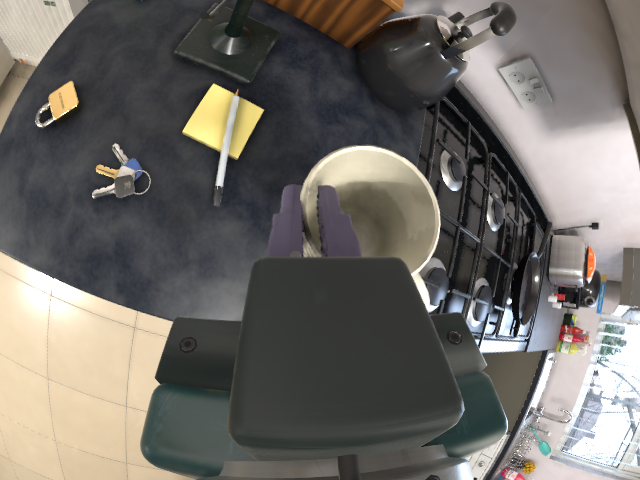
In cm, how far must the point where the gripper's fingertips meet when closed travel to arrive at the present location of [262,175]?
15.5

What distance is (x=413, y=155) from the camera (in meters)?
0.425

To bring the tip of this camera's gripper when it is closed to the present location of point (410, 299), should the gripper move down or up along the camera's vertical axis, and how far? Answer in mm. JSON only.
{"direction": "down", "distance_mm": 37}

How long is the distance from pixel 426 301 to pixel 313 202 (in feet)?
0.356

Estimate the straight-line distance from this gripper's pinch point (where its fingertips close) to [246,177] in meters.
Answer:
0.154

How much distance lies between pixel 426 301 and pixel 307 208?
0.104m

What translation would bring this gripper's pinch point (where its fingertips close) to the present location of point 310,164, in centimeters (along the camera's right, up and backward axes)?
(-0.5, 6.9, -16.4)

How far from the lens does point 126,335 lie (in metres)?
0.913

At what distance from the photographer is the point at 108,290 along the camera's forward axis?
0.712 ft

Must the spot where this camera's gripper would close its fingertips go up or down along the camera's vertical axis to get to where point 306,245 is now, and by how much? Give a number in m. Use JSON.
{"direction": "down", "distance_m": 0.030}

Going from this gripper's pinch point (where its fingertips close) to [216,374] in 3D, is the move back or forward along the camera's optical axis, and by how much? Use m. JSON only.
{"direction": "back", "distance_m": 0.116}

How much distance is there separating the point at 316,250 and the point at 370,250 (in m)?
0.104

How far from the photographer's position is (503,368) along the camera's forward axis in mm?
1406

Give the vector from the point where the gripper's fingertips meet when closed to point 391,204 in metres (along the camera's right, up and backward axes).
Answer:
(0.063, 0.001, -0.036)

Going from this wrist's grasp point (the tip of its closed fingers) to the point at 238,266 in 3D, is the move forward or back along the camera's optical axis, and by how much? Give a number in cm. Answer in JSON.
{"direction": "forward", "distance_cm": 12.3}

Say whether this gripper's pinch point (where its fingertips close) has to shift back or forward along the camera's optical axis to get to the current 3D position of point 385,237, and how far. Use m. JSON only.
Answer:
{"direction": "forward", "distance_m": 0.056}

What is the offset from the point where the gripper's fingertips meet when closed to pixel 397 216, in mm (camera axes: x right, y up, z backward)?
(68, -9, -36)

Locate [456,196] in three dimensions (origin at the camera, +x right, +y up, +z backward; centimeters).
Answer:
(30.4, 9.7, -53.2)

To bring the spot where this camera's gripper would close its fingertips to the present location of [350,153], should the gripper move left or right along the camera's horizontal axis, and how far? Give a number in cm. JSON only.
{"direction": "right", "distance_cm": 2.5}

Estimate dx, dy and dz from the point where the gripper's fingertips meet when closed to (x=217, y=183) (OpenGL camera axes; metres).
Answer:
(-0.102, 0.033, -0.097)
